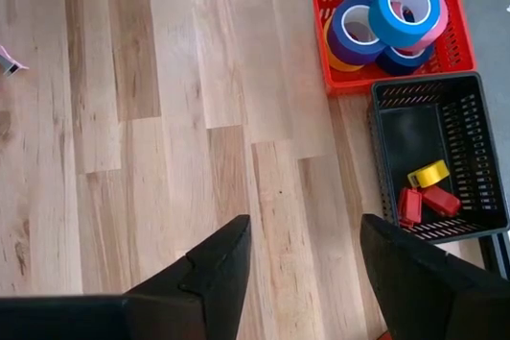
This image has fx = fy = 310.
If a spotlight crossed the photo starting at the left edge, would it light the black basket at column 429, row 123 before or after lighting the centre?
After
A hand reaching in from which edge of the photo is more likely to knock the red basket at column 452, row 59, left or right?
Right
